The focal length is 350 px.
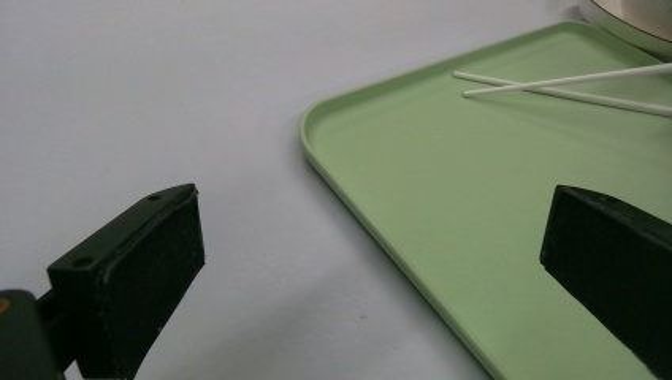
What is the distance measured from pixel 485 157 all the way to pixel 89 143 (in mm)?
233

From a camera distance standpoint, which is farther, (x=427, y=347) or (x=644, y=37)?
(x=644, y=37)

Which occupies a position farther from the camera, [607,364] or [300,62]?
[300,62]

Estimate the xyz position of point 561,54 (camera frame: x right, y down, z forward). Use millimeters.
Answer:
(221, -133, 334)

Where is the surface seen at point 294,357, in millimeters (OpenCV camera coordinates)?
(-17, 66, 136)

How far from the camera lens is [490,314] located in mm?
159

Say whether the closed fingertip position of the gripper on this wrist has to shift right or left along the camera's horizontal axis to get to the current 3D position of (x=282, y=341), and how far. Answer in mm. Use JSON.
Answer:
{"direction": "left", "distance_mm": 31}

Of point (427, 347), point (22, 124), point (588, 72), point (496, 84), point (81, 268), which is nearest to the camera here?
point (81, 268)

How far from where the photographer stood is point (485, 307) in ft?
0.525

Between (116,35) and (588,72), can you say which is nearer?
(116,35)

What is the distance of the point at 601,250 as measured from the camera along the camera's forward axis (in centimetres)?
7.5

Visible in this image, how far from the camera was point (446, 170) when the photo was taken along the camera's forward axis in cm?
21.0

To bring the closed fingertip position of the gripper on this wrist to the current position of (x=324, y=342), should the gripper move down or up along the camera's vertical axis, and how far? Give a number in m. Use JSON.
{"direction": "down", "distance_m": 0.055}

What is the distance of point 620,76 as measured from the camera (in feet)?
1.008

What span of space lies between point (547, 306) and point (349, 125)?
14.6cm

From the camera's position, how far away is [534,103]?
10.74 inches

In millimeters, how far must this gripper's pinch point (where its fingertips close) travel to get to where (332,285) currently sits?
58

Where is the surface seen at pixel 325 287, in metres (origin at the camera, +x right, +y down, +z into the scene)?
(-0.005, 0.044, 0.156)

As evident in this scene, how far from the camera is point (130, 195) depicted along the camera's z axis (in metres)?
0.167

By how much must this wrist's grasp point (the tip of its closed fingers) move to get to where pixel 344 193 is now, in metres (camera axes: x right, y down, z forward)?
(-0.005, -0.006, 0.064)

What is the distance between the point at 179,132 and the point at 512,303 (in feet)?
0.651

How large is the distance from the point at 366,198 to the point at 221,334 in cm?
9.7

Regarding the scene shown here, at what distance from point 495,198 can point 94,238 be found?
19.7 centimetres

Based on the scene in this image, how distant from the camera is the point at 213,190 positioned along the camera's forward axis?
0.177m

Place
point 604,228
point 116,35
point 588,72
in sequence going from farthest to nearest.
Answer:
1. point 588,72
2. point 116,35
3. point 604,228

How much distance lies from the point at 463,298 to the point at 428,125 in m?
0.119

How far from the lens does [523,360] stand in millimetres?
148
